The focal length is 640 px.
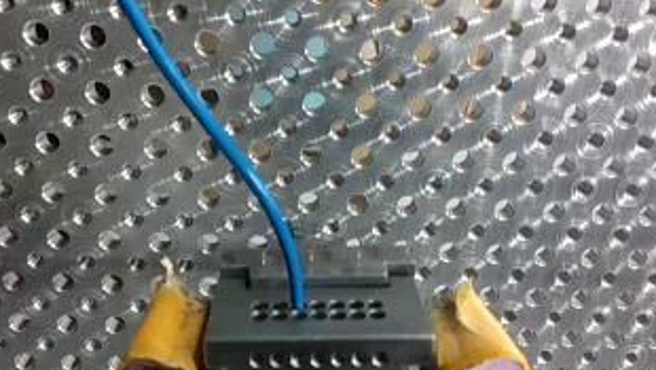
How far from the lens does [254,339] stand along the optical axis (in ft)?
0.42

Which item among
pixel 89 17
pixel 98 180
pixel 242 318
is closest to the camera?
pixel 242 318

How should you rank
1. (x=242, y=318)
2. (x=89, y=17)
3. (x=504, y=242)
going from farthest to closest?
(x=504, y=242)
(x=89, y=17)
(x=242, y=318)

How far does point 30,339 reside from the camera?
27.1cm

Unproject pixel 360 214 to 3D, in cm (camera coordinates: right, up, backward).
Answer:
(1.3, -1.2, -26.1)

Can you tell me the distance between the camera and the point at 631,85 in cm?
24.9

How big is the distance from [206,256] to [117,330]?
0.05 meters

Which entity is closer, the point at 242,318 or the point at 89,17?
the point at 242,318

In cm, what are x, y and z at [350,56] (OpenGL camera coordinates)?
(0.8, 4.8, -23.8)

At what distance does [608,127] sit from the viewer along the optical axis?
25.4cm

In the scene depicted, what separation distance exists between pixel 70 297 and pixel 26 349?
0.113 feet

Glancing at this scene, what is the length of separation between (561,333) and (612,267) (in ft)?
0.12

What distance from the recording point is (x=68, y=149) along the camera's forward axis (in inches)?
9.58

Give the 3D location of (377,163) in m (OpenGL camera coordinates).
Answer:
(0.020, 0.008, -0.254)

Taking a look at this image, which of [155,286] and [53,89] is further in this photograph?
[155,286]

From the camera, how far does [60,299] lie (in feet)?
0.87

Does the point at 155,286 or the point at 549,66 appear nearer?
the point at 549,66

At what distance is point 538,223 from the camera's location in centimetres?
26.7

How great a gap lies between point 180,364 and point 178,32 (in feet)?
0.47

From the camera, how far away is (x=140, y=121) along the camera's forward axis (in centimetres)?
24.1

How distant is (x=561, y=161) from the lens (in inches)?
10.35

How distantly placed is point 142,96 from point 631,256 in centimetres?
21.3

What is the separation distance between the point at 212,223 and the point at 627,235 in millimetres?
173
